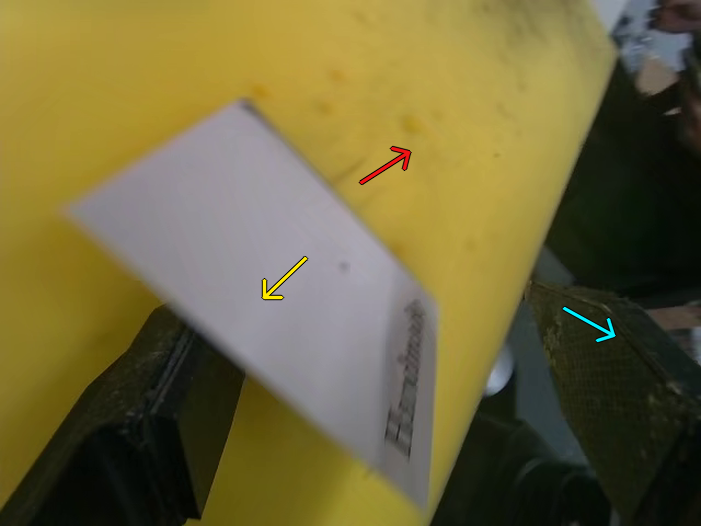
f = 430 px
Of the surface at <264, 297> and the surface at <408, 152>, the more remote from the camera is the surface at <408, 152>.
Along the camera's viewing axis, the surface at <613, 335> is 7.1 cm out.
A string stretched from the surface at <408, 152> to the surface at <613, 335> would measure 10.8 cm.
